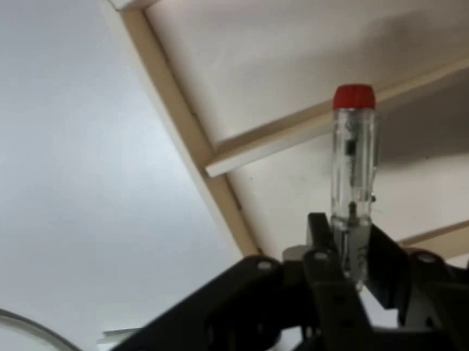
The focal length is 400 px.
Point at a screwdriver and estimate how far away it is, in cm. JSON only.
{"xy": [354, 111], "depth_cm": 13.5}
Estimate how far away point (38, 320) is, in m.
0.293
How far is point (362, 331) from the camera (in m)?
0.086
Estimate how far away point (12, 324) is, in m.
0.295
